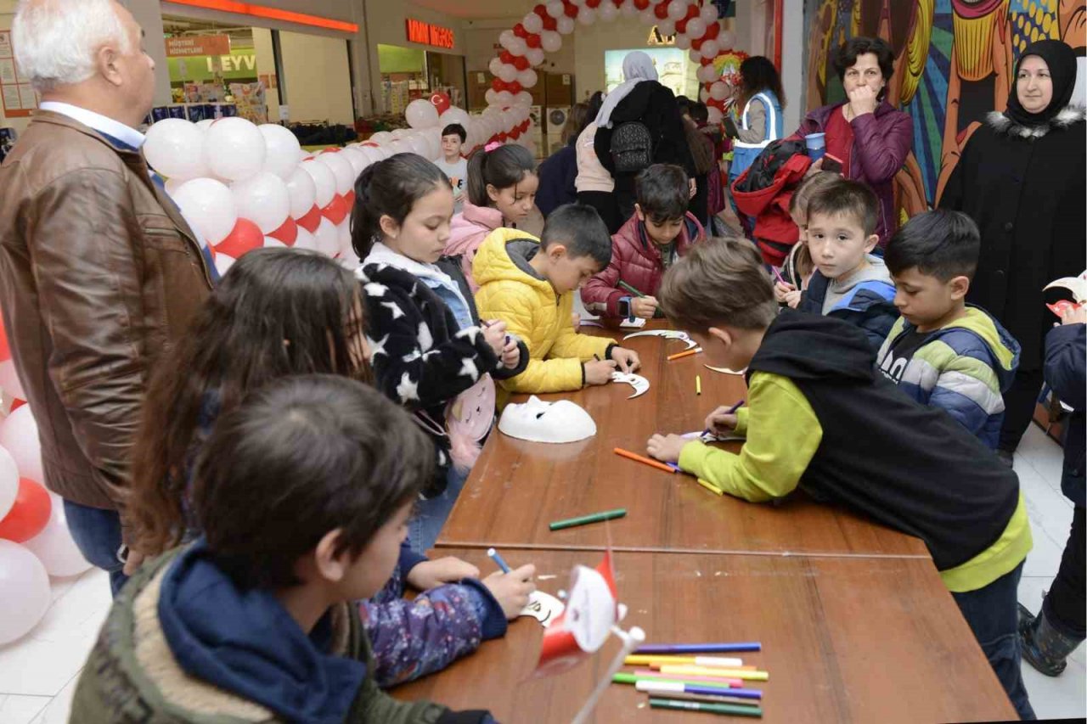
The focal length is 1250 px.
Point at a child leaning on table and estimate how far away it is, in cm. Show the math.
Location: (850, 438)
Edges: (664, 275), (1033, 712)
Size in the image = √((1033 - 664)² + (712 - 275)²) = 572 px
Real size ≈ 92.1 cm
Depth = focal length · real size / size in the image = 1250 · 92.1 / 572 = 201.3 cm
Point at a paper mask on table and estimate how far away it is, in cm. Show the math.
Location: (547, 422)
Edges: (499, 418), (596, 424)
Size in the image = √((596 - 499)² + (424 - 418)²) = 97 px
Real size ≈ 18.3 cm
Depth = focal length · real size / size in the image = 1250 · 18.3 / 97 = 235.8 cm
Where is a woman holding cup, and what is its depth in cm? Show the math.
Location: (861, 126)
Edges: (854, 39), (881, 246)
Size in the image = √((881 - 854)² + (246 - 39)²) = 209 px
Real size ≈ 65.1 cm
Depth = focal length · real size / size in the image = 1250 · 65.1 / 209 = 389.4 cm
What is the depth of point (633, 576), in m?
1.881
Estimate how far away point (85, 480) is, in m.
2.040
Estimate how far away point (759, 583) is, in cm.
185.7
